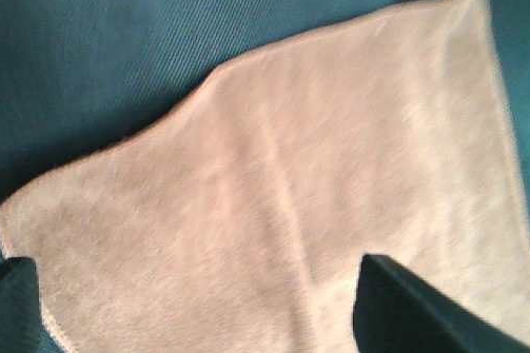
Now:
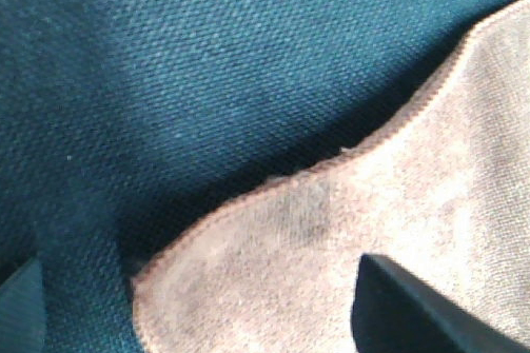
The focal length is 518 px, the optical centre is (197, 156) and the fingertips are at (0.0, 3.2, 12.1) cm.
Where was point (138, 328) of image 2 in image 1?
[2, 247]
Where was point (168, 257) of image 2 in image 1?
[18, 201]
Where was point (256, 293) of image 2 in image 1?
[83, 230]
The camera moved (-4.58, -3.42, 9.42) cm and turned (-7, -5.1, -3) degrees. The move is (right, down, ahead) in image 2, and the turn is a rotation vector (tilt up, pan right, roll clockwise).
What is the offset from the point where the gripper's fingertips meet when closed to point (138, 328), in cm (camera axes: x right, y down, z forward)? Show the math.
In image 1: (2, 247)
Lens distortion: small
Without the rotation = (2, 247) rotated by (7, 5.1, 3) degrees = (52, 172)
Shift in y = 172 − 328 = -156 px
Pixels from centre = 172 − 156 = 16 px
Depth = (focal length × move down − pixels from centre × move ahead) / shift = (518 × (-3.42) − 16 × 9.42) / (-156) = (-1771.56 − 150.72) / (-156) = -1922.28 / (-156) = 12.3 cm
Right of the camera = (x − centre x) × depth / focal length = (138 − 197) × 12.3 / 518 = -1.4 cm
Down from the camera = (y − centre y) × depth / focal length = (328 − 156) × 12.3 / 518 = 4.1 cm
Offset = (right, down, depth) − fingertips = (-1.4, 4.1, 12.3) − (0.0, 3.2, 12.1) = (-1.4, 0.9, 0.2) cm
Between the fingers? yes
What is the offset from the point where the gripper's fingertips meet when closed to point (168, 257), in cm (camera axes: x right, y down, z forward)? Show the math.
In image 1: (18, 201)
Lens distortion: small
Without the rotation = (18, 201) rotated by (7, 5.1, 3) degrees = (68, 129)
Shift in y = 129 − 257 = -128 px
Pixels from centre = 129 − 156 = -27 px
Depth = (focal length × move down − pixels from centre × move ahead) / shift = (518 × (-3.42) − (-27) × 9.42) / (-128) = (-1771.56 − (-254.34)) / (-128) = -1517.22 / (-128) = 11.9 cm
Right of the camera = (x − centre x) × depth / focal length = (168 − 197) × 11.9 / 518 = -0.7 cm
Down from the camera = (y − centre y) × depth / focal length = (257 − 156) × 11.9 / 518 = 2.3 cm
Offset = (right, down, depth) − fingertips = (-0.7, 2.3, 11.9) − (0.0, 3.2, 12.1) = (-0.7, -0.9, -0.2) cm
Between the fingers? yes
